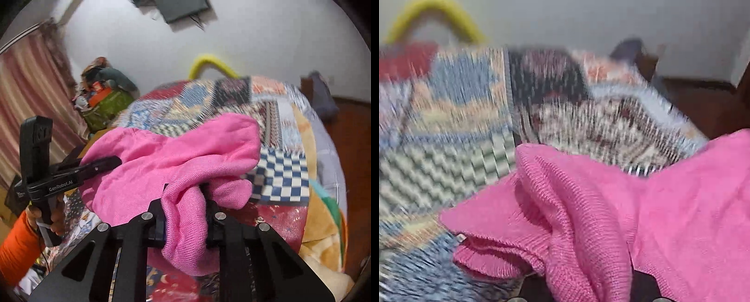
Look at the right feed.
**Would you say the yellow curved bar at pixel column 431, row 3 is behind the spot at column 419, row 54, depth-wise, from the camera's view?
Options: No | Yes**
Yes

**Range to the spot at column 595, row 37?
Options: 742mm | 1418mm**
1418mm

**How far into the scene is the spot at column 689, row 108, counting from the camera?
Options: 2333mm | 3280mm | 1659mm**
1659mm

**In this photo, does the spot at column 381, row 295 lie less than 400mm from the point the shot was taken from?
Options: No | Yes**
Yes

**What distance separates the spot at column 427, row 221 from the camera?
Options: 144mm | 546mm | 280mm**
280mm

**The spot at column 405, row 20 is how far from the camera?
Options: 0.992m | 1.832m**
0.992m

